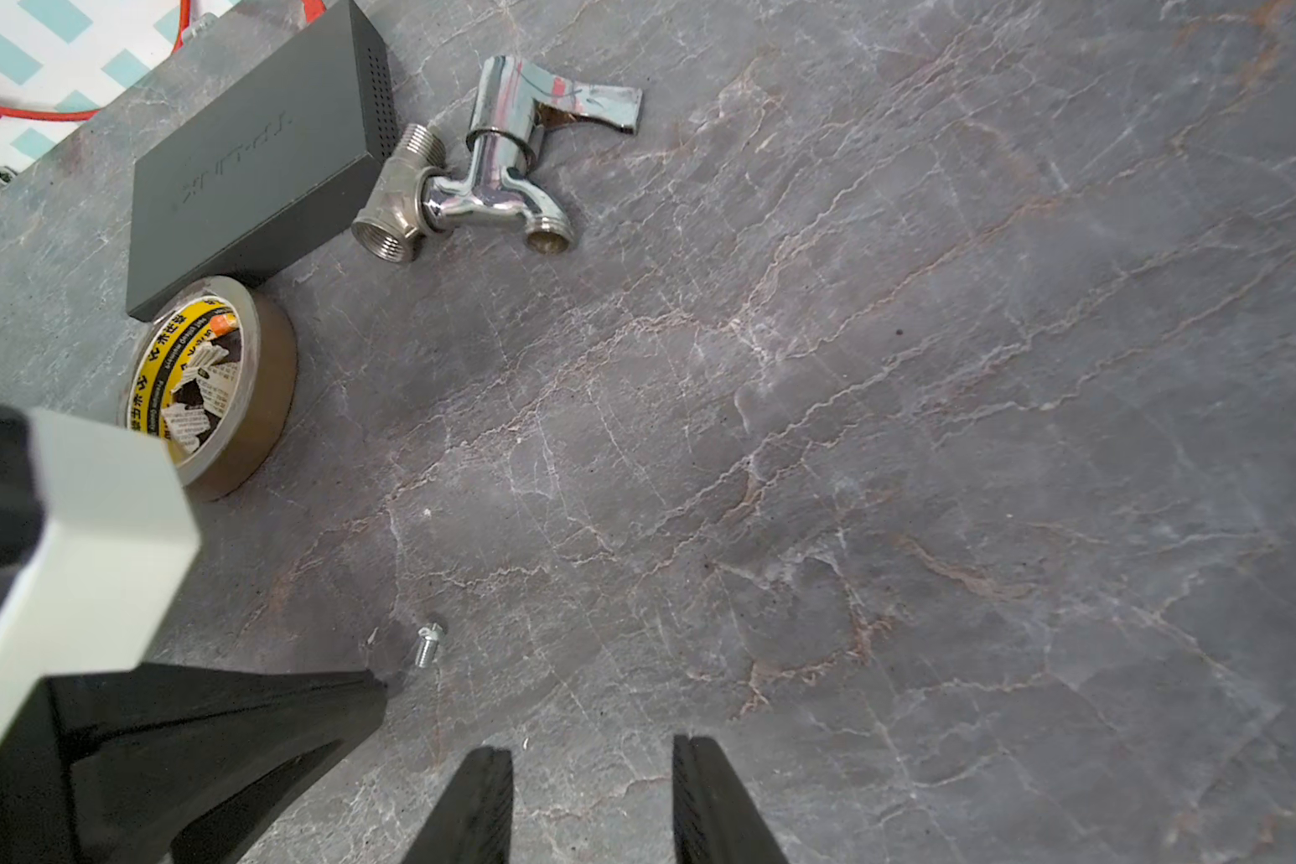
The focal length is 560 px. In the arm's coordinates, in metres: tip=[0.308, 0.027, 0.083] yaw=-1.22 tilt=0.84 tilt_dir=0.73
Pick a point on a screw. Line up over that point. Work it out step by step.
Screw: pixel (432, 633)
Spot straight below the gripper: (696, 735)
Error right in the picture ≈ -0.095 m
Error up in the picture ≈ 0.027 m
Picture right, in the arm's axes = (cos(yaw), sin(yaw)) = (cos(-1.22), sin(-1.22)) = (0.344, -0.939)
Picture up, in the arm's axes = (-sin(yaw), cos(yaw)) = (0.939, 0.344)
Move = error right × picture right + error up × picture up = -0.095 × (0.344, -0.939) + 0.027 × (0.939, 0.344) = (-0.007, 0.098) m
Goal = tip + move = (0.308, 0.027) + (-0.007, 0.098) = (0.301, 0.125) m
Length of the move = √((-0.007)² + 0.098²) = 0.098 m
Lined up to begin with (within 0.02 m)? 0.098 ≥ 0.02, so no
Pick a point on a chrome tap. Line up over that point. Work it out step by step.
Chrome tap: pixel (422, 203)
Spot straight below the gripper: (696, 735)
Error right in the picture ≈ -0.098 m
Error up in the picture ≈ 0.185 m
Picture right, in the arm's axes = (cos(yaw), sin(yaw)) = (cos(-1.22), sin(-1.22)) = (0.344, -0.939)
Picture up, in the arm's axes = (-sin(yaw), cos(yaw)) = (0.939, 0.344)
Move = error right × picture right + error up × picture up = -0.098 × (0.344, -0.939) + 0.185 × (0.939, 0.344) = (0.140, 0.156) m
Goal = tip + move = (0.308, 0.027) + (0.140, 0.156) = (0.448, 0.183) m
Length of the move = √(0.140² + 0.156²) = 0.210 m
Lined up to begin with (within 0.02 m)? 0.210 ≥ 0.02, so no
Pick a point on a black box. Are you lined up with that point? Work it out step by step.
Black box: pixel (254, 182)
Spot straight below the gripper: (696, 735)
Error right in the picture ≈ -0.200 m
Error up in the picture ≈ 0.225 m
Picture right, in the arm's axes = (cos(yaw), sin(yaw)) = (cos(-1.22), sin(-1.22)) = (0.344, -0.939)
Picture up, in the arm's axes = (-sin(yaw), cos(yaw)) = (0.939, 0.344)
Move = error right × picture right + error up × picture up = -0.200 × (0.344, -0.939) + 0.225 × (0.939, 0.344) = (0.142, 0.265) m
Goal = tip + move = (0.308, 0.027) + (0.142, 0.265) = (0.450, 0.292) m
Length of the move = √(0.142² + 0.265²) = 0.301 m
Lined up (within 0.02 m)? 0.301 ≥ 0.02, so no
